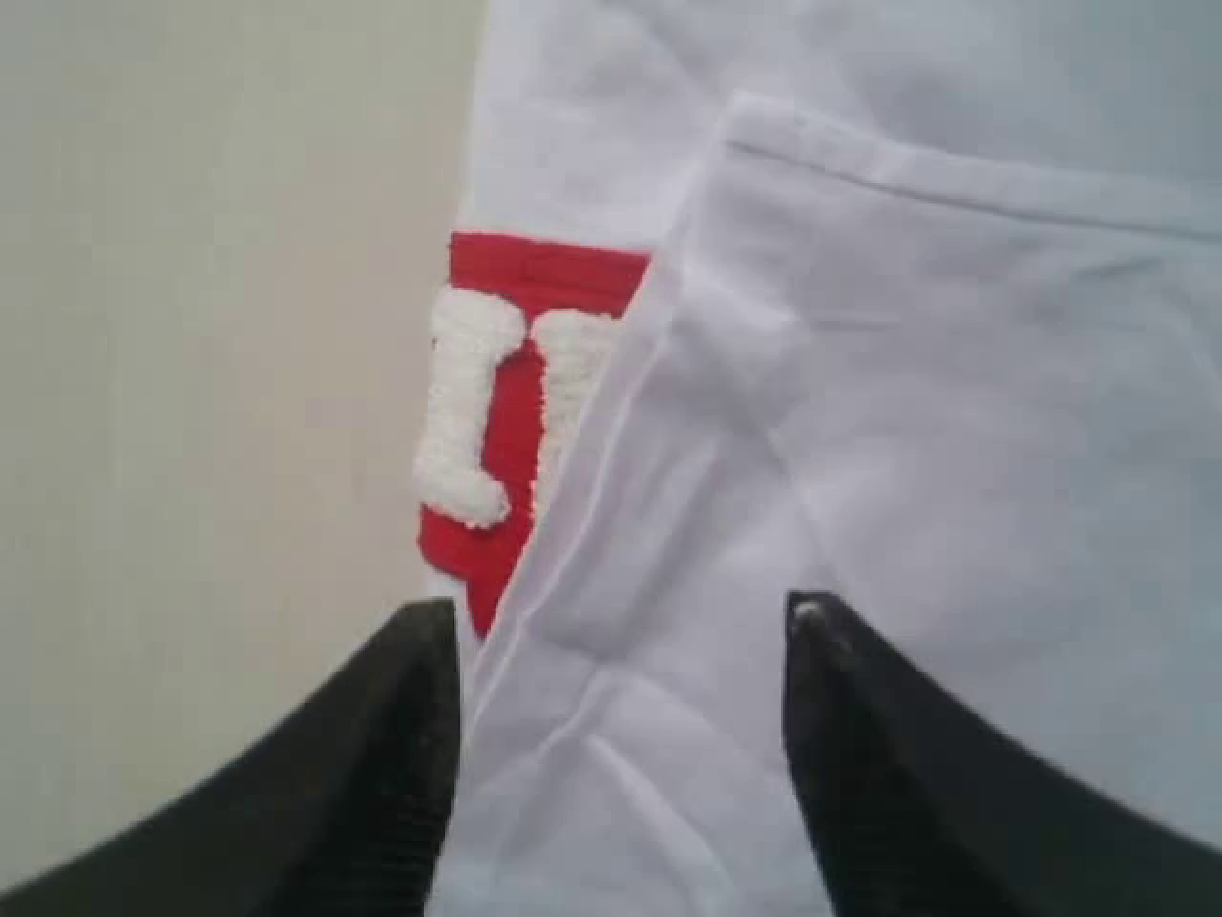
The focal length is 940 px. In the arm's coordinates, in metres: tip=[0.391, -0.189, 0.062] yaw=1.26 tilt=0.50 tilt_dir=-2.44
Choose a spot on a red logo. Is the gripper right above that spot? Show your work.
Red logo: pixel (499, 411)
Going straight down, the gripper lands at: (747, 564)
Offset right in the image ≈ -0.046 m
Offset up in the image ≈ 0.027 m
Image right, in the arm's axes = (cos(yaw), sin(yaw)) = (cos(1.26), sin(1.26)) = (0.306, 0.952)
Image up, in the arm's axes = (-sin(yaw), cos(yaw)) = (-0.952, 0.306)
Move = offset right * image right + offset up * image up = -0.046 * (0.306, 0.952) + 0.027 * (-0.952, 0.306) = (-0.040, -0.036) m
Goal = tip + move = (0.391, -0.189) + (-0.040, -0.036) = (0.351, -0.225) m
Distance to move = sqrt((-0.040)^2 + (-0.036)^2) = 0.054 m
Lined up (within 0.02 m)? 0.054 >= 0.02, so no
